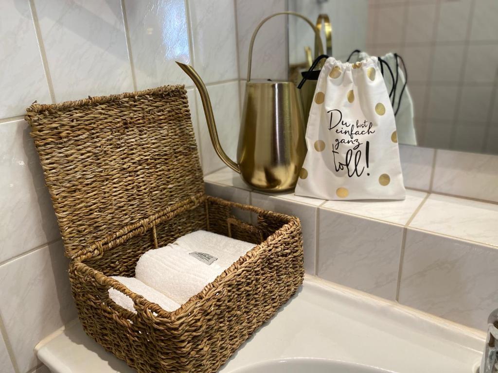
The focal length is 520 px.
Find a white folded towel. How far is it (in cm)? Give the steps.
Position in the image: (174, 272)
Endpoints: (137, 265), (213, 279)
Apparent size = √((213 − 137)² + (279 − 265)²) = 77 px
Actual size ≈ 11.3 cm
Distance from the camera = focal length × actual size ÷ apparent size = 520 × 11.3 ÷ 77 = 76.3 cm
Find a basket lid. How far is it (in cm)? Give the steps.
Position in the image: (115, 160)
Endpoints: (47, 187), (191, 128)
Apparent size = √((191 − 47)² + (187 − 128)²) = 156 px
Actual size ≈ 22.5 cm
Distance from the camera = focal length × actual size ÷ apparent size = 520 × 22.5 ÷ 156 = 75.0 cm
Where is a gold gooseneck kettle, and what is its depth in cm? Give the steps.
Position in the image: (264, 127)
Endpoints: (258, 25), (269, 190)
Apparent size = √((269 − 258)² + (190 − 25)²) = 165 px
Actual size ≈ 26.4 cm
Distance from the camera = focal length × actual size ÷ apparent size = 520 × 26.4 ÷ 165 = 83.2 cm
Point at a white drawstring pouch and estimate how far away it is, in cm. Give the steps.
Position in the image: (351, 136)
Endpoints: (351, 63), (352, 199)
Apparent size = √((352 − 351)² + (199 − 63)²) = 136 px
Actual size ≈ 20.9 cm
Distance from the camera = focal length × actual size ÷ apparent size = 520 × 20.9 ÷ 136 = 79.9 cm
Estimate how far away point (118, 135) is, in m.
0.750
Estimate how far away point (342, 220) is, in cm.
78.8
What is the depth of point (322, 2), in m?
0.914
